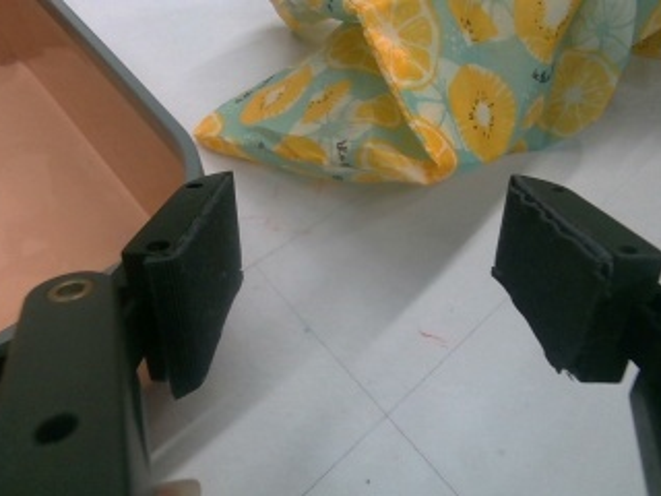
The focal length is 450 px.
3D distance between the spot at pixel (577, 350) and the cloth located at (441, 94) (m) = 0.151
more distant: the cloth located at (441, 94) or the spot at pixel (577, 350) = cloth located at (441, 94)
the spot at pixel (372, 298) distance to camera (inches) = 8.4
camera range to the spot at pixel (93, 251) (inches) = 8.5
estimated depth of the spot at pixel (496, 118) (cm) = 22.0
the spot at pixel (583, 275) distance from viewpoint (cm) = 8.2
